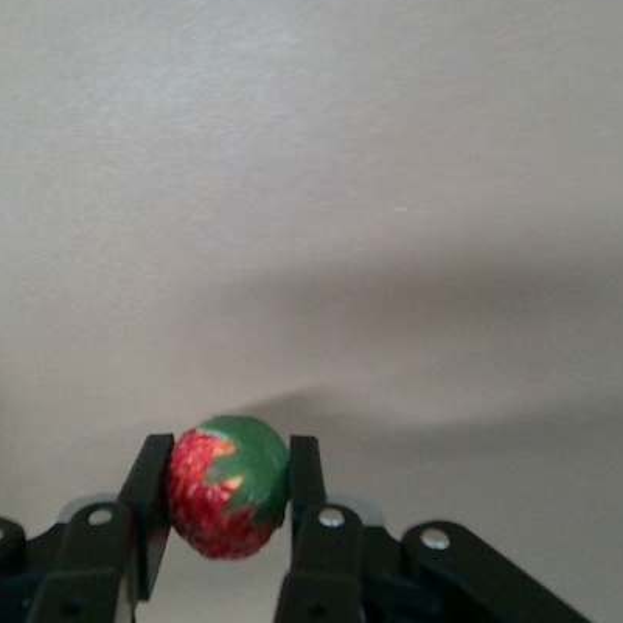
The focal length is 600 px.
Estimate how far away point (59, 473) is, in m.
0.203
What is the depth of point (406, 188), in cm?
17.7
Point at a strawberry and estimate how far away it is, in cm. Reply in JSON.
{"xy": [227, 468], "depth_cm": 13.6}
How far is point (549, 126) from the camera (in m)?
0.170
